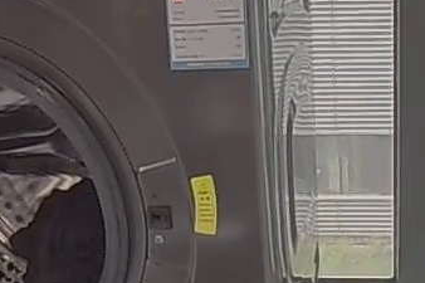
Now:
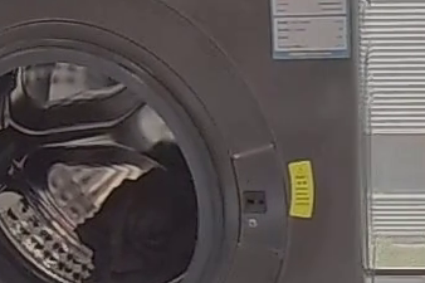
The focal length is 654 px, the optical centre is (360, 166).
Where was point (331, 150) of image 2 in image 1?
[229, 164]
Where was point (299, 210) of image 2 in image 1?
[204, 227]
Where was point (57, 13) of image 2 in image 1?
out of view
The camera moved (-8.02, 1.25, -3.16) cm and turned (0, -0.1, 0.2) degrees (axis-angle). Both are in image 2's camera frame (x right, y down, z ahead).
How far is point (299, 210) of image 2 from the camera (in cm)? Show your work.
In image 1: (204, 227)
Lens distortion: small
Corrected for the turn = (204, 227) rotated by (0, 0.1, -0.2) degrees = (205, 228)
Disparity in x = 205 - 299 = -94 px
Pixels from centre = 205 - 360 = -155 px
Depth = (focal length × move right - pixels from centre × move ahead) / disparity = (654 × (-8.02) - (-155) × (-3.16)) / (-94) = (-5245.08 - 489.8) / (-94) = -5734.88 / (-94) = 61.0 cm
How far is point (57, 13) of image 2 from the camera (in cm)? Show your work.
In image 1: out of view, so can't triangulate
Estimated depth ≈ 55.6 cm
